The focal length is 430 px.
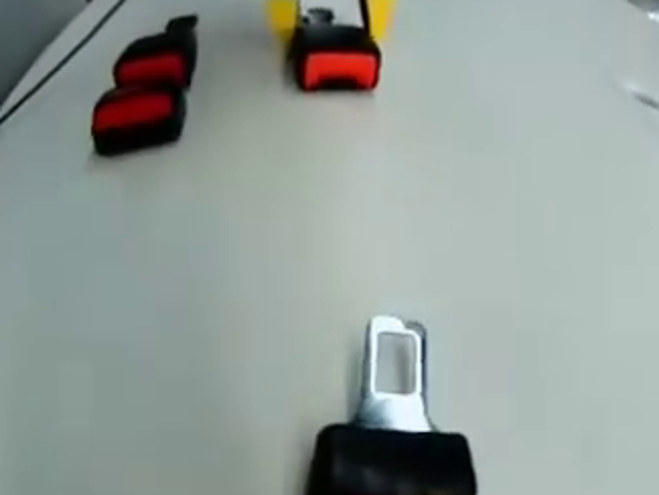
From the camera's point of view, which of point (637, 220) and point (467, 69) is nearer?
point (637, 220)

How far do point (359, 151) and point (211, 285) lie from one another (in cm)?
10.9

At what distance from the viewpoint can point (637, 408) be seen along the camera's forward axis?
0.482ft

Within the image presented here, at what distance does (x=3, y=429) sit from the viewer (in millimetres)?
126

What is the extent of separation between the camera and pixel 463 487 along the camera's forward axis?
0.10 metres

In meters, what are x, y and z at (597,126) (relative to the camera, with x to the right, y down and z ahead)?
(0.208, -0.109, 0.289)

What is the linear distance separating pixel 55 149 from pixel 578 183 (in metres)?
0.33

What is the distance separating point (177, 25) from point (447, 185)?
27.4cm

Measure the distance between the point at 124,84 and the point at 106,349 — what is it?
16.6 cm

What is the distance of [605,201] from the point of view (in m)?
0.23

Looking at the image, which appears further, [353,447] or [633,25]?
[633,25]

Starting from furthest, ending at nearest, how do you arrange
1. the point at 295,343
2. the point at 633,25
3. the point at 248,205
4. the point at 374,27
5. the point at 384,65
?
the point at 633,25, the point at 384,65, the point at 374,27, the point at 248,205, the point at 295,343

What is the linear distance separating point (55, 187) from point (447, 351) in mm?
220

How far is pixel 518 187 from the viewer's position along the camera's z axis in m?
0.22

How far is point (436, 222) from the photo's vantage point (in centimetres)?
20.1

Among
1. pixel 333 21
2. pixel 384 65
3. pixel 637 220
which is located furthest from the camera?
pixel 333 21

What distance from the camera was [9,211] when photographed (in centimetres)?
19.6

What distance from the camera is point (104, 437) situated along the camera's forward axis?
0.424 ft

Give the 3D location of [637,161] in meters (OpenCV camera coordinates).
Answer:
(0.235, -0.082, 0.271)

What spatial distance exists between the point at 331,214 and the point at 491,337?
0.09 meters

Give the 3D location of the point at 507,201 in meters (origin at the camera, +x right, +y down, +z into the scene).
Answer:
(0.094, -0.027, 0.216)

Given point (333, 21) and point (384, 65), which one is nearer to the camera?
point (384, 65)

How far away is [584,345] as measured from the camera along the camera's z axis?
0.541ft
